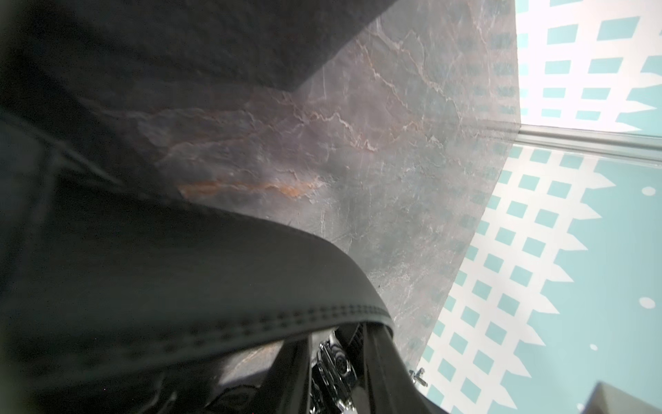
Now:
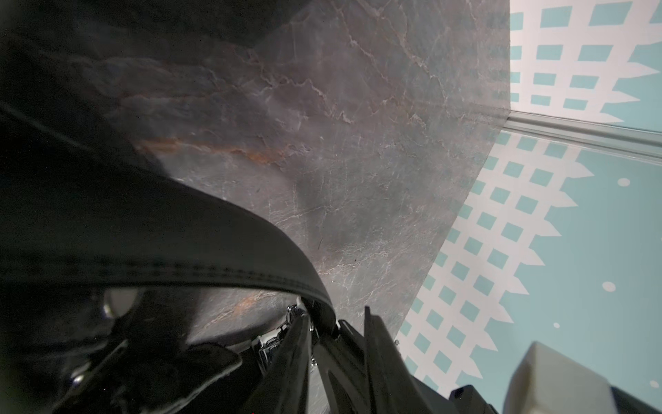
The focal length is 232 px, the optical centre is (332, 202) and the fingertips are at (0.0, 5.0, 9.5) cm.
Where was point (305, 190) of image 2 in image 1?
[332, 220]
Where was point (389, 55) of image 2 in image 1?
[408, 83]
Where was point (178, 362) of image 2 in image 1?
[218, 410]
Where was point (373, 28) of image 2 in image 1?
[394, 60]
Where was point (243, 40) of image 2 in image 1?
[288, 85]
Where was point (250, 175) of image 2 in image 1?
[282, 209]
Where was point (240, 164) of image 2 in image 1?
[273, 199]
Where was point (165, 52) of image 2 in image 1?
[210, 101]
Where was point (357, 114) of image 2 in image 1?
[380, 142]
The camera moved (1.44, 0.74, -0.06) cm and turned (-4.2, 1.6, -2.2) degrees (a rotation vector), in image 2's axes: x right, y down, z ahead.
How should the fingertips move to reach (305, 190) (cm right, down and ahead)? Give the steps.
Match in image 1: (332, 220)
Lens distortion: small
Without the rotation = (332, 220) rotated by (4.2, -1.6, 2.2) degrees = (325, 203)
Disparity in x = 325 - 305 = 20 px
Pixels from centre = 325 - 332 = -7 px
Depth = (focal length * move right - pixels from centre * move ahead) / disparity = (232 * 1.44 - (-7) * (-0.06)) / 20 = (334.08 - 0.42) / 20 = 333.66 / 20 = 16.7 cm
Right of the camera = (x - centre x) * depth / focal length = (305 - 332) * 16.7 / 232 = -1.9 cm
Down from the camera = (y - centre y) * depth / focal length = (190 - 202) * 16.7 / 232 = -0.9 cm
From the fingertips = (right, down, depth) - fingertips = (-1.9, -0.9, 16.7) - (0.0, 5.0, 9.5) = (-1.9, -5.9, 7.2) cm
Is that point where the fingertips would close? no
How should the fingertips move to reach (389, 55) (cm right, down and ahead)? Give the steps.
Match in image 1: (408, 83)
Lens distortion: small
Without the rotation = (408, 83) rotated by (4.2, -1.6, 2.2) degrees = (409, 65)
Disparity in x = 409 - 389 = 20 px
Pixels from centre = 409 - 332 = 77 px
Depth = (focal length * move right - pixels from centre * move ahead) / disparity = (232 * 1.44 - 77 * (-0.06)) / 20 = (334.08 - (-4.62)) / 20 = 338.7 / 20 = 16.9 cm
Right of the camera ≈ 4.1 cm
Down from the camera ≈ -10.1 cm
From the fingertips = (right, down, depth) - fingertips = (4.1, -10.1, 16.9) - (0.0, 5.0, 9.5) = (4.1, -15.1, 7.4) cm
Is that point where the fingertips would close? no
